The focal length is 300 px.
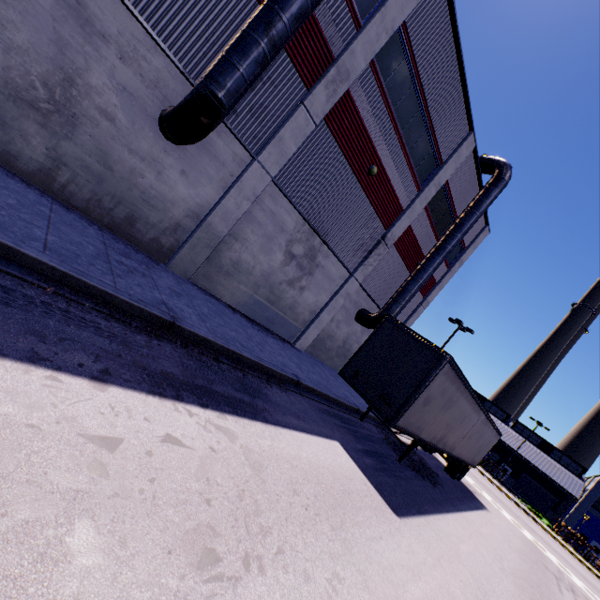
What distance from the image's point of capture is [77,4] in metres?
6.81

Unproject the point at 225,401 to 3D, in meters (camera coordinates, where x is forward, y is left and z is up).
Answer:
(5.77, 1.43, -1.96)

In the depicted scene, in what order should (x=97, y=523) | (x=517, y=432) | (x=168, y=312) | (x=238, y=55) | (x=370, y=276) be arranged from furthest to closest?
(x=517, y=432), (x=370, y=276), (x=238, y=55), (x=168, y=312), (x=97, y=523)

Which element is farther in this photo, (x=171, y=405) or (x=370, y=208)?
(x=370, y=208)

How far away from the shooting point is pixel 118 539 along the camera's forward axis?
244cm

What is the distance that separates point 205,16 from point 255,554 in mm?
11690

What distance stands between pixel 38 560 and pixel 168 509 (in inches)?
44.5

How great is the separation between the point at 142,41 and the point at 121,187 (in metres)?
3.72

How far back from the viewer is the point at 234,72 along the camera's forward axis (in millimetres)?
7465

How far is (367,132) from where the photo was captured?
1266cm

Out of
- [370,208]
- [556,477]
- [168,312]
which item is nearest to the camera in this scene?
[168,312]

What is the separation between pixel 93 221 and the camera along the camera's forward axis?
8.84m

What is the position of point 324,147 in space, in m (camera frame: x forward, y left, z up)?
(11.88, -0.98, 6.03)

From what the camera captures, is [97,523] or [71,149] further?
[71,149]

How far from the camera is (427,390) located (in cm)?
934

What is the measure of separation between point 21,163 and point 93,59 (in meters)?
3.13

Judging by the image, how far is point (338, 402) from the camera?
12.4m

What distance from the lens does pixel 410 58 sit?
39.8ft

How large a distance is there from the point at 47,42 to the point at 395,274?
1704 centimetres

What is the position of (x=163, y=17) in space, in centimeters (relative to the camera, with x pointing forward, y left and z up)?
(768, 349, 723)

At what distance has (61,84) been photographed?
285 inches

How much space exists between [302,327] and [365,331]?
5.50 metres

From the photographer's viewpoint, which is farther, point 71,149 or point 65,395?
point 71,149
